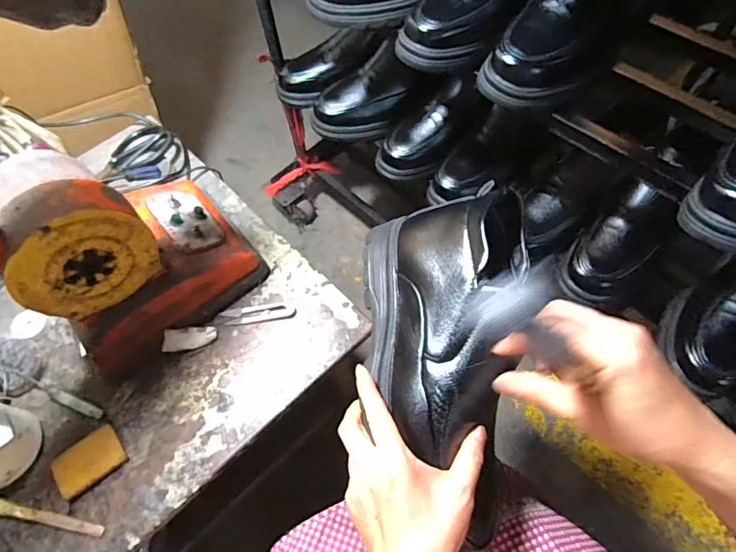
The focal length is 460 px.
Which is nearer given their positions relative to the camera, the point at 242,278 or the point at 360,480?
the point at 360,480

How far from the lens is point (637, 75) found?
0.512 m

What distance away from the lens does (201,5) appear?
7.767 feet

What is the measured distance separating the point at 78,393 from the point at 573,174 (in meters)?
0.723

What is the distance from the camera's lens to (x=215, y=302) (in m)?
0.597

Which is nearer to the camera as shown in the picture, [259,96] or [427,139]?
[427,139]

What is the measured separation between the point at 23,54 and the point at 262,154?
66.3 centimetres

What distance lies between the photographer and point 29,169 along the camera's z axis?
454 mm

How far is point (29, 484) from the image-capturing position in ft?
1.666

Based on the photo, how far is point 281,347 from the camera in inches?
22.81

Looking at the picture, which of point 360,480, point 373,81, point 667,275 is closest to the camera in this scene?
point 360,480

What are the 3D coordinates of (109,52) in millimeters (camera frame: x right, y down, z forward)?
(-430, -372, 760)

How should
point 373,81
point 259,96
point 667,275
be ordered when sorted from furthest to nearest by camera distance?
point 259,96, point 373,81, point 667,275

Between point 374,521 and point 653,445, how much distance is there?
178 mm

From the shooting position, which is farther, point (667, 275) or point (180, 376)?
point (667, 275)

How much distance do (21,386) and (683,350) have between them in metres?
0.802

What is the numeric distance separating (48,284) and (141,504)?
25.4 cm

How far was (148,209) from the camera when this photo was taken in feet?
1.913

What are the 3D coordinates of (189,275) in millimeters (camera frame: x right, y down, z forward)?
(-217, -1, 553)

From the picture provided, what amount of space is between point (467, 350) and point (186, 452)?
1.204ft

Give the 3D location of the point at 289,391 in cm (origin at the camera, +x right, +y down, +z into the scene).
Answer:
(-9.5, 14.0, 55.3)

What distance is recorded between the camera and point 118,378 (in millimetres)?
567

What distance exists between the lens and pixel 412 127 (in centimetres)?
71.6
